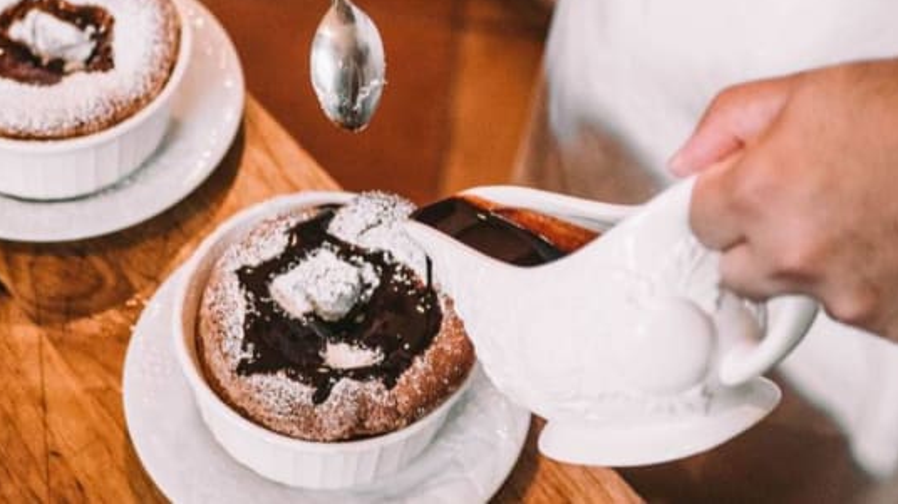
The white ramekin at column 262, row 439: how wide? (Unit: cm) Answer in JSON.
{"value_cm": 11.6}
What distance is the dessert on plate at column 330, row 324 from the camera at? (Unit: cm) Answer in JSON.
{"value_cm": 82.6}
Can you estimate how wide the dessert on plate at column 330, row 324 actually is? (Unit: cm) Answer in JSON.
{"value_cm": 11.6}
